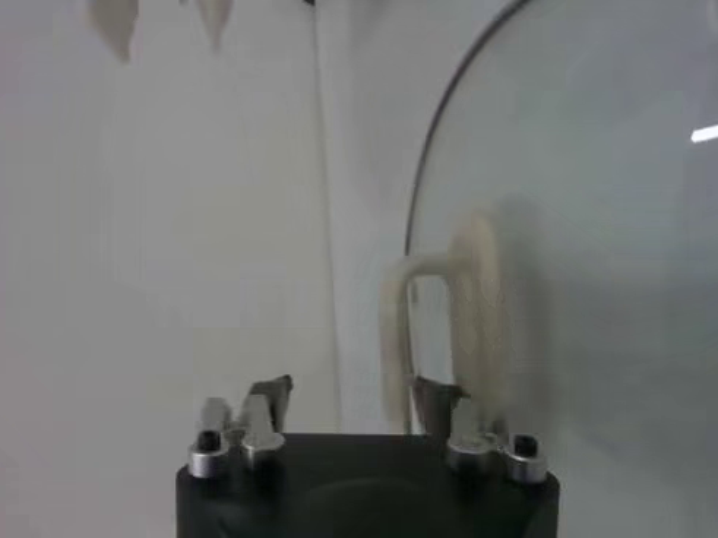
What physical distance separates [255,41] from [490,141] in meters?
0.423

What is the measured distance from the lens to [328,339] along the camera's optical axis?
1.930ft

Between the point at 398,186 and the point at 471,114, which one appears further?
the point at 398,186

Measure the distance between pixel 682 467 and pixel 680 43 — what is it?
0.141 metres

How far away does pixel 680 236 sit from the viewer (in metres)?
0.165

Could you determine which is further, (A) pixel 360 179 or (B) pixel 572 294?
(A) pixel 360 179

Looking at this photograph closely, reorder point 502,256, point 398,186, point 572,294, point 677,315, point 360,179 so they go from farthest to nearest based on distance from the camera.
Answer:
point 360,179, point 398,186, point 502,256, point 572,294, point 677,315

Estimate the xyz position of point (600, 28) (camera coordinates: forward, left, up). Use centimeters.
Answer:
(19.1, -9.3, 9.2)

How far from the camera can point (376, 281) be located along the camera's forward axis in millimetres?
443

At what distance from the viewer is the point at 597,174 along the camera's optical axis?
0.197 m

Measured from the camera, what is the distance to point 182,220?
0.550m

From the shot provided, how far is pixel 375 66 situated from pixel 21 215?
40.9 cm

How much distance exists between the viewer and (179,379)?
0.542m

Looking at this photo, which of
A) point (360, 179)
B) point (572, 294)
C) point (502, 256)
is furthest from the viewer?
point (360, 179)

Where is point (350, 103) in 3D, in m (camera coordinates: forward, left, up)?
(0.491, 0.010, 0.168)

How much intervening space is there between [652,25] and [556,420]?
164 millimetres

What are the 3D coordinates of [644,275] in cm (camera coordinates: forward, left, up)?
(17.9, -10.3, -0.2)

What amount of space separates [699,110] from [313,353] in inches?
18.98

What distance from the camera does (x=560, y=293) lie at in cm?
22.1

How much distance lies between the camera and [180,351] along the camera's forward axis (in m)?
0.544

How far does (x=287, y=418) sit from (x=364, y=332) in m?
0.176

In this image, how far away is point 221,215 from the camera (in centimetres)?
56.2

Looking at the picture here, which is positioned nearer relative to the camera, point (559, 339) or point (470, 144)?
point (559, 339)
